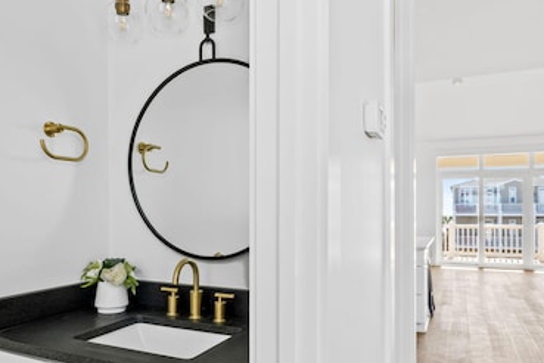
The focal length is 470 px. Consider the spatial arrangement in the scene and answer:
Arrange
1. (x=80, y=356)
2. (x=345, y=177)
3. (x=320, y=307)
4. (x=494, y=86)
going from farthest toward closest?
(x=494, y=86) → (x=80, y=356) → (x=345, y=177) → (x=320, y=307)

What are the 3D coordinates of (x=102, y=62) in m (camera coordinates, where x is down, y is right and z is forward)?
(-0.48, -0.69, 1.92)

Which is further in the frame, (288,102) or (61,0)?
(61,0)

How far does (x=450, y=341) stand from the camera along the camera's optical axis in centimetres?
410

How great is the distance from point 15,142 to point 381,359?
1.34 metres

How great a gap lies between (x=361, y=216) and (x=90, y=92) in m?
1.27

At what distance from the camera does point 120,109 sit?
192cm

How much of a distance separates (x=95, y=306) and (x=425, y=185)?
8136 millimetres

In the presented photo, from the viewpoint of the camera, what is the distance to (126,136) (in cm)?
191

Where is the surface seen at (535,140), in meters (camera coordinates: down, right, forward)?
(-0.68, 4.53, 8.32)

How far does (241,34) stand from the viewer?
171 cm

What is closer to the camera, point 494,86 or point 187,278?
point 187,278

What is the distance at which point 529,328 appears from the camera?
15.0 ft

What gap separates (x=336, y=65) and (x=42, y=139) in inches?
46.2

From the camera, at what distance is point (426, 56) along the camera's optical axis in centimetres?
447

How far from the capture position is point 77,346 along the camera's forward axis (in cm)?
128

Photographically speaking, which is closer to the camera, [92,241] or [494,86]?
[92,241]

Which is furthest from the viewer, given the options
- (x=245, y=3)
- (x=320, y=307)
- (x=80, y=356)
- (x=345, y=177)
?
(x=245, y=3)

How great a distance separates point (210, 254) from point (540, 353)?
3.38 metres

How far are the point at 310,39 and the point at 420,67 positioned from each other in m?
4.30

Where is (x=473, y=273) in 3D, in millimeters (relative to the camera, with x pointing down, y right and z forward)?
(1637, 3554, 8325)

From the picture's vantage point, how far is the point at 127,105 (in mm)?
1911

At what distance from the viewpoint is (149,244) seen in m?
1.84
